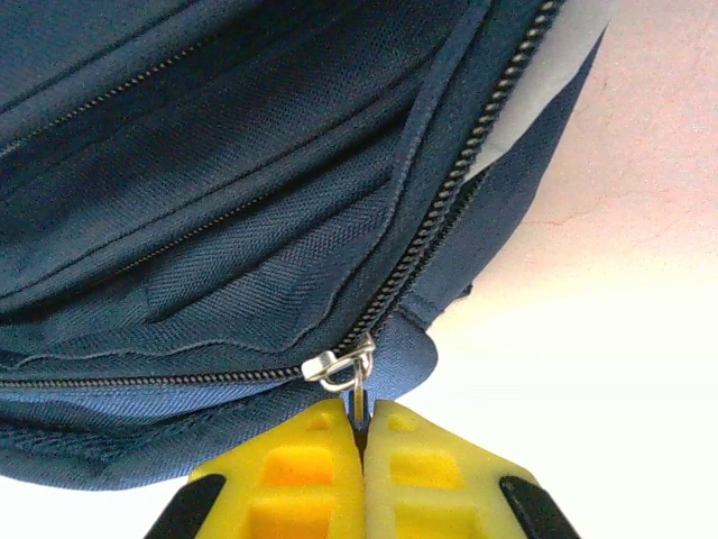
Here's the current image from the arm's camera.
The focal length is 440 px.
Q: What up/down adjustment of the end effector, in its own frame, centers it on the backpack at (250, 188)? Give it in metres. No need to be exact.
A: Shift 0.04 metres up.
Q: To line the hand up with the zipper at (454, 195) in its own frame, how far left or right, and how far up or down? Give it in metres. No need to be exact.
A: The gripper should go 0.02 metres to the right and 0.04 metres up.
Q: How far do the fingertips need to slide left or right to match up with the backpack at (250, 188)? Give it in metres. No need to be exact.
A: Roughly 0.03 metres to the left.
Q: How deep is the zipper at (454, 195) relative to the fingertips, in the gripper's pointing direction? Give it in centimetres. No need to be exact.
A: About 2 centimetres, forward only.
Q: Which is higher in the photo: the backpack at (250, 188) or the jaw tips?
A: In the photo, the backpack at (250, 188) appears higher than the jaw tips.
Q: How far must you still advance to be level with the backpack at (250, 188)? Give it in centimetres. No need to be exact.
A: About 5 centimetres.
